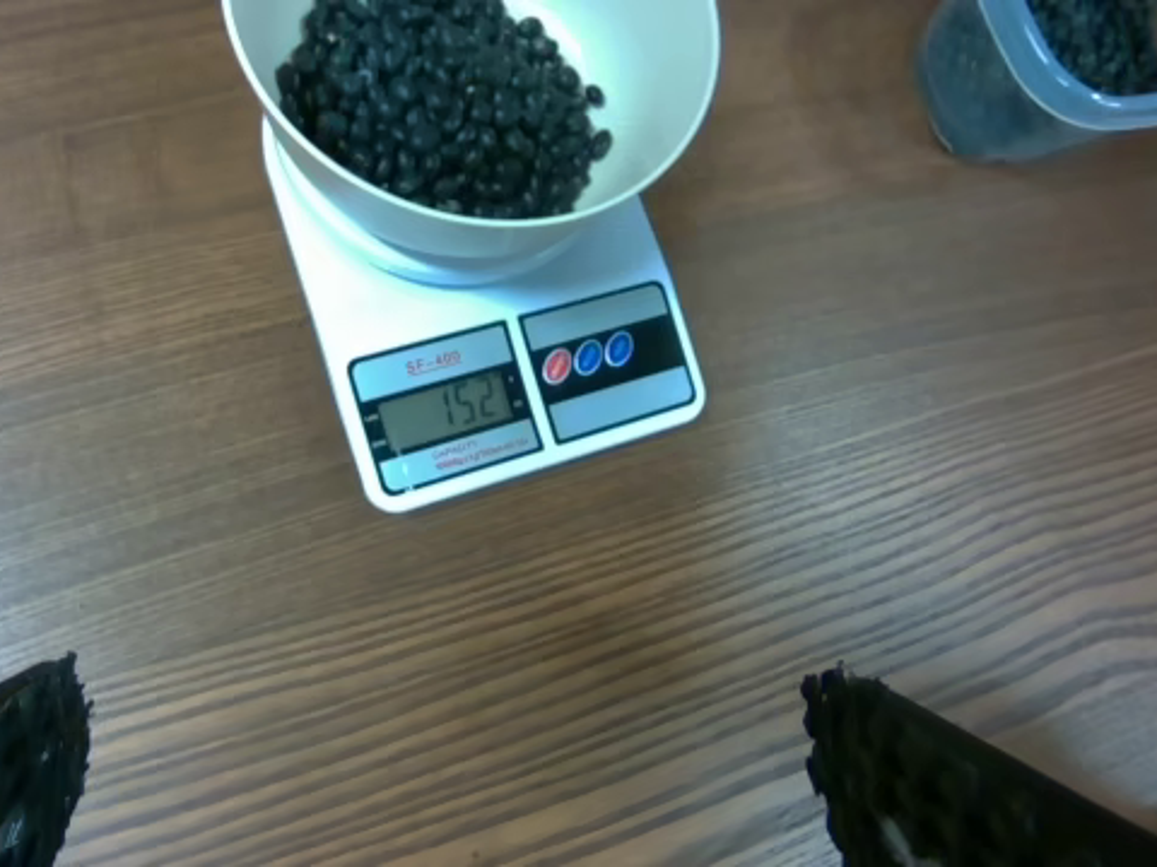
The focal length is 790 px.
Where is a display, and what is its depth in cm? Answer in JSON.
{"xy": [430, 417], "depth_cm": 31.0}
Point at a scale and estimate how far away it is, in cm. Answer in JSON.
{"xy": [509, 374], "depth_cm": 31.8}
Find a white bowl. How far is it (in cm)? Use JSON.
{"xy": [639, 46], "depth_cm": 30.6}
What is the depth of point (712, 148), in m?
0.383
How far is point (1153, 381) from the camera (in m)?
0.406
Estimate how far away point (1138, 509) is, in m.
0.388
